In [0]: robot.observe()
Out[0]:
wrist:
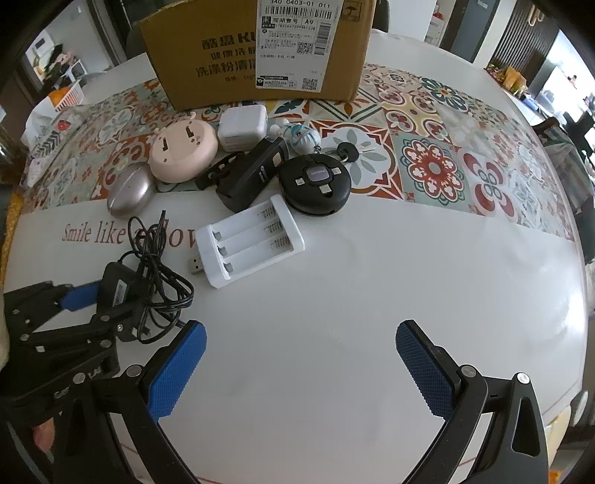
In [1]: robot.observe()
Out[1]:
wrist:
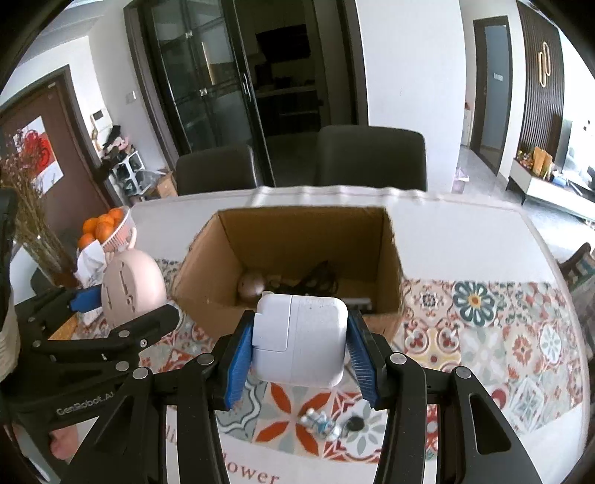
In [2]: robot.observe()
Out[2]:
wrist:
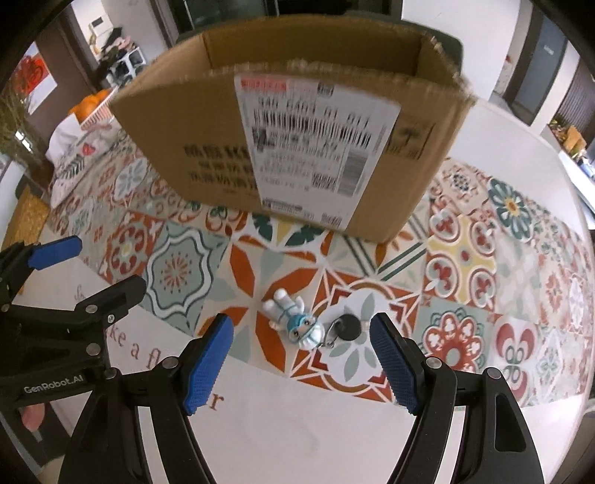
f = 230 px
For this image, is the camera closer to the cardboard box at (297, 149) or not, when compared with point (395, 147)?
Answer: Nope
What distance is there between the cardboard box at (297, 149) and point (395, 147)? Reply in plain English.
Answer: About 5.5 cm, straight-line.
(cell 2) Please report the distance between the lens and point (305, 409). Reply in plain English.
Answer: Estimated at 15.5 cm.
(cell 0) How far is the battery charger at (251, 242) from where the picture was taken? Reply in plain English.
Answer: Roughly 17.2 cm.
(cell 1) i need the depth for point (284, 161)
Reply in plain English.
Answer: Roughly 249.7 cm.
